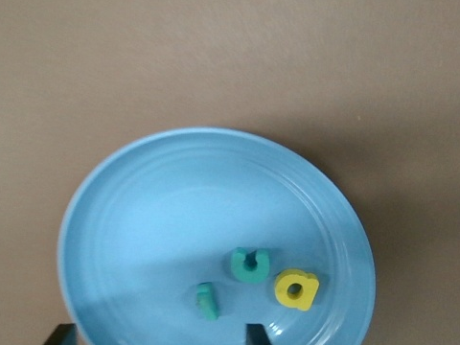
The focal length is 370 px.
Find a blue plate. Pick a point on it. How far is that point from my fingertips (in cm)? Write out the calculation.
Where the fingertips would meet: at (160, 338), depth ~ 16.4 cm
Blue plate: at (162, 213), depth ~ 24.4 cm
Ahead = object depth - fingertip depth = 24.4 - 16.4 = 8.0 cm
Right of the fingertips ~ -0.4 cm
Down from the fingertips ~ -5.2 cm
Straight-line distance = sqrt(ahead**2 + right**2 + down**2) = sqrt(8.0**2 + (-0.4)**2 + (-5.2)**2) = 9.5 cm
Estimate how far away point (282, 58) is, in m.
0.21
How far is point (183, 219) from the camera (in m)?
0.24
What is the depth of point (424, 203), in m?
0.21
